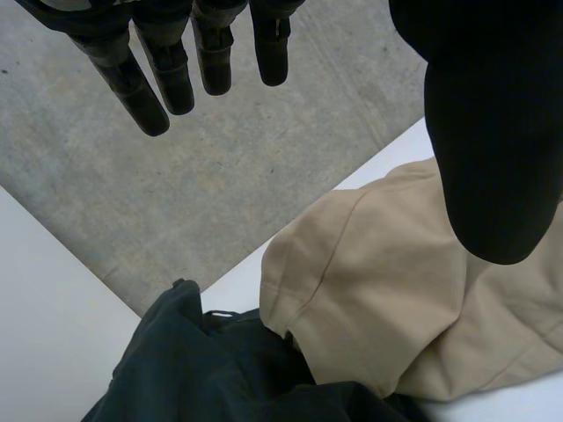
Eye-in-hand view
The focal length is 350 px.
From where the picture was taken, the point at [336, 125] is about 65.5 cm away.
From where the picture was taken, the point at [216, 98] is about 58.3 cm away.
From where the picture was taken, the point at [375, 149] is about 68.8 cm away.
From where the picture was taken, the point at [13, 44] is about 49.0 cm away.
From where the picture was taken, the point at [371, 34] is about 63.1 cm away.
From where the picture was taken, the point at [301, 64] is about 60.9 cm away.
